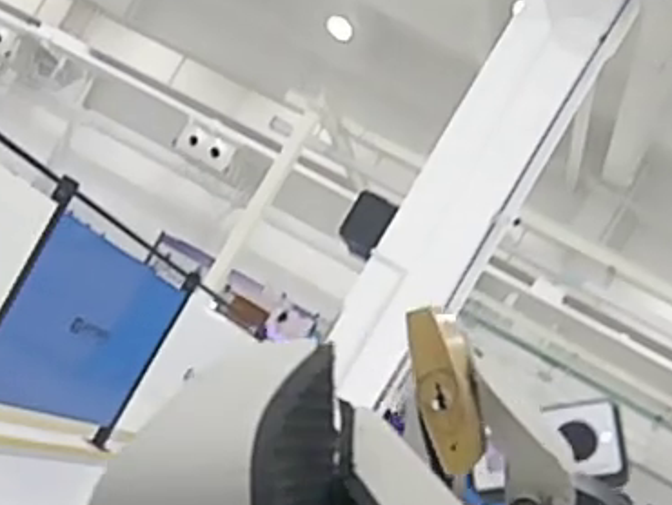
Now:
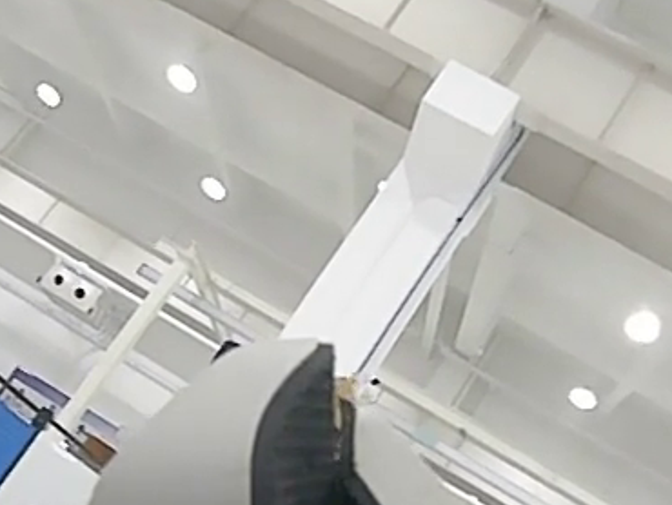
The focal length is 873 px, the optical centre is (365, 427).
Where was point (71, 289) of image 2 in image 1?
[206, 149]
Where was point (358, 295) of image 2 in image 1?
[494, 135]
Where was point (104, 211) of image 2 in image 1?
[233, 63]
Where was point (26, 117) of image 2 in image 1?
out of view
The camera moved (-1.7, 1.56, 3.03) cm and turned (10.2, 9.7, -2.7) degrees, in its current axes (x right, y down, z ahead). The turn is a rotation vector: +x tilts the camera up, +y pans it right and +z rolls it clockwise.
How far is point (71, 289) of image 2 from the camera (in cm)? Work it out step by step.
Same point in image 1: (206, 149)
Lens distortion: small
With the camera's turn undone = (206, 149) rotated by (-10.2, -9.7, 2.7) degrees = (67, 294)
Shift in y = 294 − 289 = 5 px, too small to triangulate
Estimated depth ≈ 619.8 cm
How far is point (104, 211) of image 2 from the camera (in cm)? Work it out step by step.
Same point in image 1: (233, 63)
Lens distortion: small
With the camera's turn undone = (233, 63) rotated by (-10.2, -9.7, 2.7) degrees = (102, 216)
Shift in y = 216 − 211 = 5 px, too small to triangulate
Estimated depth ≈ 640.7 cm
